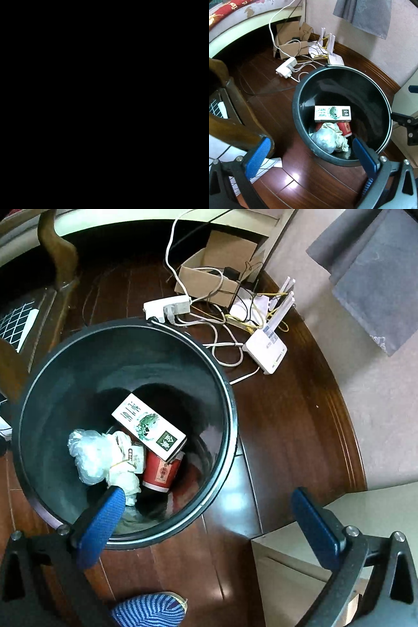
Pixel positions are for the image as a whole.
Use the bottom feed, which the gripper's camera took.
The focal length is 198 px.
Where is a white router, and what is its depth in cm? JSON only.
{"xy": [265, 351], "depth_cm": 50.5}
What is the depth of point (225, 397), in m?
0.19
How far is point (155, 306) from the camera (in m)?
0.45
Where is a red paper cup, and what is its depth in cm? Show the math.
Pixel: (160, 473)
Edge pixels: (145, 467), (177, 473)
Span in the image = √((177 - 145)² + (473 - 467)²) = 33 px
True span ≈ 5.9 cm
Distance from the camera = focal length · true span / span in the image = 198 · 5.9 / 33 = 35.4 cm
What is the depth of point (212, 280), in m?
0.49
